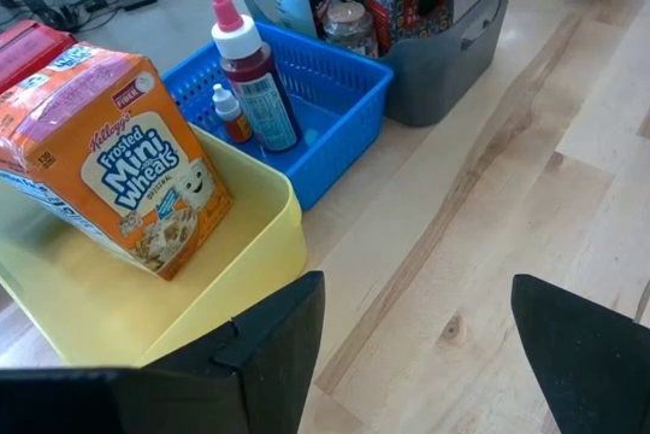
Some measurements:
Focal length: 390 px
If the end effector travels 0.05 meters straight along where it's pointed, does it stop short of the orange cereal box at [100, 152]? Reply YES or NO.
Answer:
YES
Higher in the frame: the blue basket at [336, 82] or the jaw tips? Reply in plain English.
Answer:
In the frame, the blue basket at [336, 82] appears higher than the jaw tips.
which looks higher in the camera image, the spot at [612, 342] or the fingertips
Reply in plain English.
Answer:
The fingertips are higher in the camera image.
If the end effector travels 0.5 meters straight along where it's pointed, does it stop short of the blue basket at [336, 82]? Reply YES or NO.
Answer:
NO
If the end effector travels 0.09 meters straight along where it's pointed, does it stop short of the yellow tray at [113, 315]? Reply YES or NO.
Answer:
YES
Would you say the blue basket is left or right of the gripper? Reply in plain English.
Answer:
From what I can see, left.
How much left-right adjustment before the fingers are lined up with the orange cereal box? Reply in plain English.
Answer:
Close to 0.145 meters left.
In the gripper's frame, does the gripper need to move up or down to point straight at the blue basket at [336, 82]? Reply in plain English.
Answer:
Shift up.
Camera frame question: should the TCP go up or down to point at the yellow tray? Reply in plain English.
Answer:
Move down in the image.
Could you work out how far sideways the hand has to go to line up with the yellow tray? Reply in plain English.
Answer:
Roughly 0.183 meters left.
